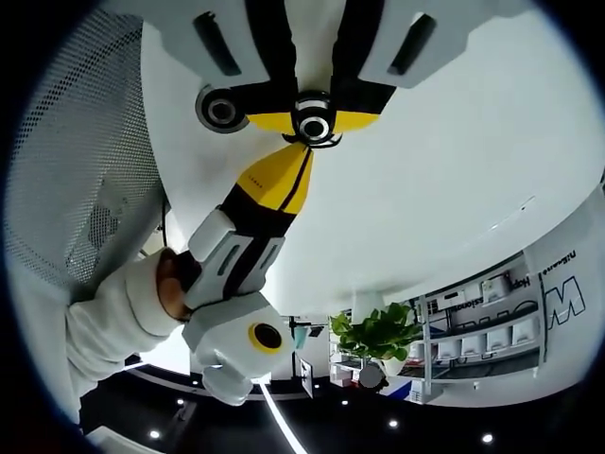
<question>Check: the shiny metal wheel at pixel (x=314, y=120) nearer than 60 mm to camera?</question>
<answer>Nope</answer>
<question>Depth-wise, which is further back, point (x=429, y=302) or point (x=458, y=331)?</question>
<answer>That would be point (x=429, y=302).</answer>
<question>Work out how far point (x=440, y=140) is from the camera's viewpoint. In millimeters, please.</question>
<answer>It's 143 mm away.</answer>
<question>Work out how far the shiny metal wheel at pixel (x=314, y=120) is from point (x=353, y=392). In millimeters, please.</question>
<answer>Just about 5621 mm.</answer>
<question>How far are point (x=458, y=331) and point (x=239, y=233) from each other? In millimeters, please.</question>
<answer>Looks like 2788 mm.</answer>
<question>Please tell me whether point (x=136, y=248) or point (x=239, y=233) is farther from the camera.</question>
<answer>Point (x=136, y=248).</answer>
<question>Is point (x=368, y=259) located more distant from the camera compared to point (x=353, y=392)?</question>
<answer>Nope</answer>
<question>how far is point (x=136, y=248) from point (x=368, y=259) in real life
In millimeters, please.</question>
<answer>Roughly 417 mm in a straight line.</answer>
